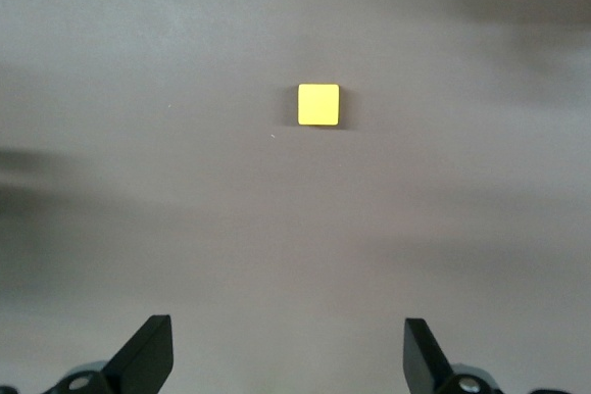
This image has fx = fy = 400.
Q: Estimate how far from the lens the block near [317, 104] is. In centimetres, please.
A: ~48.8 cm
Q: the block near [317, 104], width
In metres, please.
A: ~0.052 m
